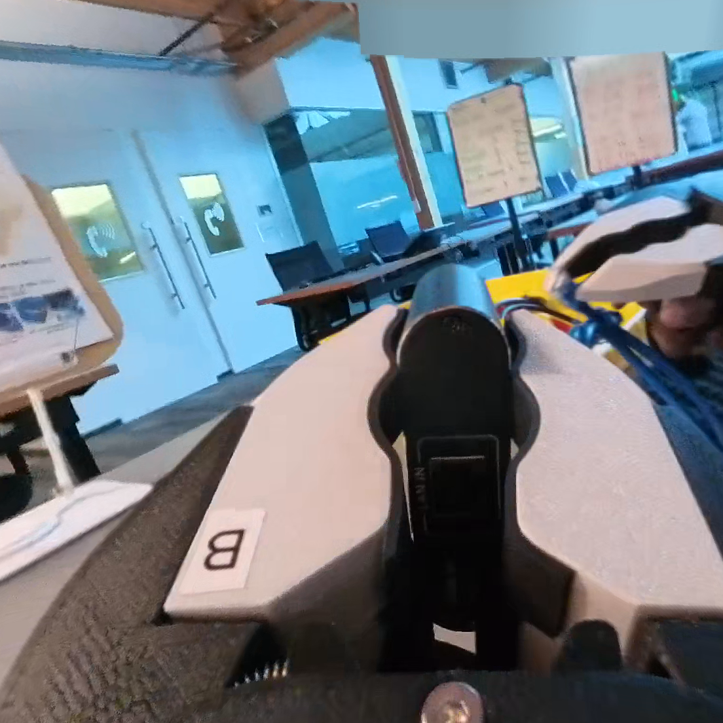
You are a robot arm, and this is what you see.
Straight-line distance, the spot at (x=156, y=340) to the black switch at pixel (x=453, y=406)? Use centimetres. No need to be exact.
533 centimetres.

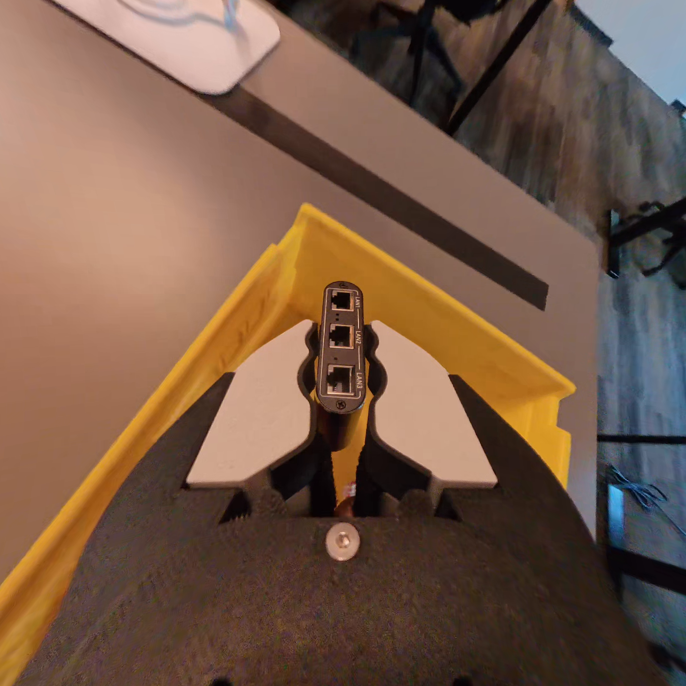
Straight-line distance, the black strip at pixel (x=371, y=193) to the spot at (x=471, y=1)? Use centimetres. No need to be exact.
159 centimetres.

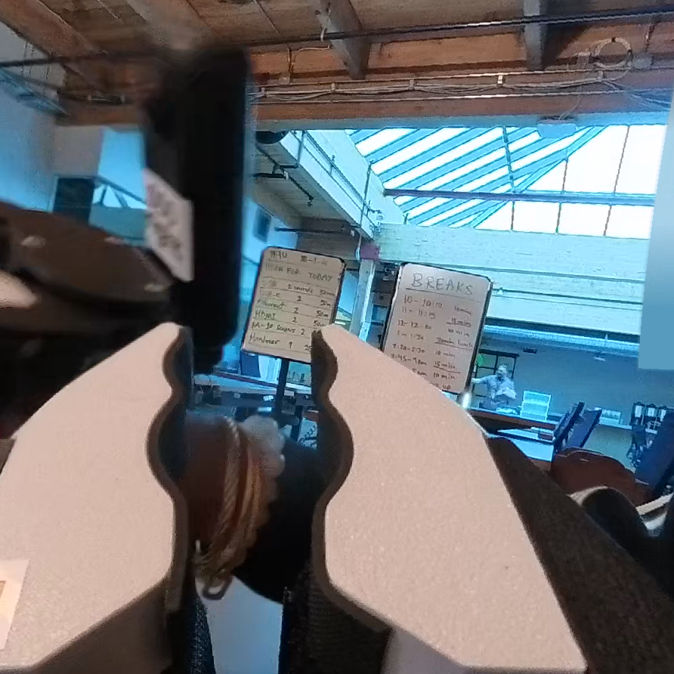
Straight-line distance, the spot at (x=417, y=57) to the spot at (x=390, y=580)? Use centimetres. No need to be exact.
515 centimetres.

